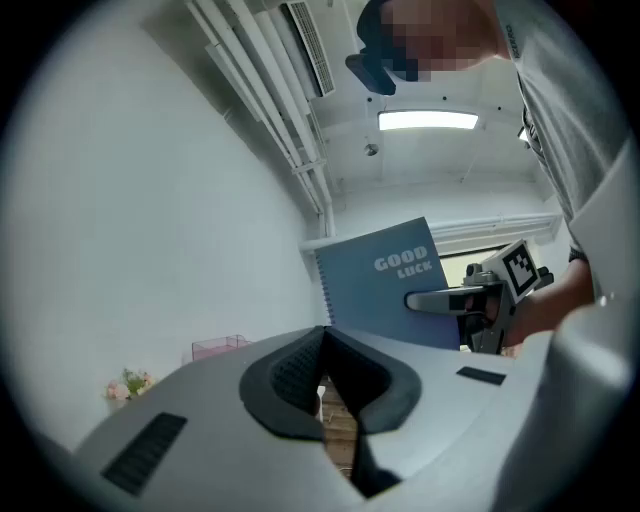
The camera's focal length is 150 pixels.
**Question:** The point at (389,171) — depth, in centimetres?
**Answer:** About 215.6 cm

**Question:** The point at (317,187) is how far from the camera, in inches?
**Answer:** About 79.5 in

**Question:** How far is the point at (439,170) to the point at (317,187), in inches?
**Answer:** About 84.4 in

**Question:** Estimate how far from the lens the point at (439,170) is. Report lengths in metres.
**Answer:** About 2.004 m

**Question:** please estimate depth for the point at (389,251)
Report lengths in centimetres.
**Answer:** About 22.9 cm

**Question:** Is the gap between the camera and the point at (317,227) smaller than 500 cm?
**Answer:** Yes

